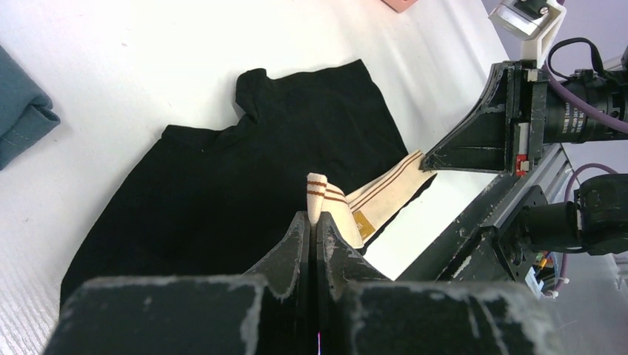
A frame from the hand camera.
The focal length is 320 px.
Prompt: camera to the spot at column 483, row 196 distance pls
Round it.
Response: approximately 18 in

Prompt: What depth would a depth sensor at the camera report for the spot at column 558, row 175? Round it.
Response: approximately 24 in

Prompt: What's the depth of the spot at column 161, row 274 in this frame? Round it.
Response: approximately 8 in

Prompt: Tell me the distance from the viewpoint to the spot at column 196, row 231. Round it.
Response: approximately 8 in

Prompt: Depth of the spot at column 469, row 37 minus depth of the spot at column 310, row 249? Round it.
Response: approximately 18 in

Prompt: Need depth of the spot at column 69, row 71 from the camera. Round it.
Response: approximately 8 in

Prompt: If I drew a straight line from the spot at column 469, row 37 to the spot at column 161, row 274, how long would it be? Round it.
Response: approximately 23 in

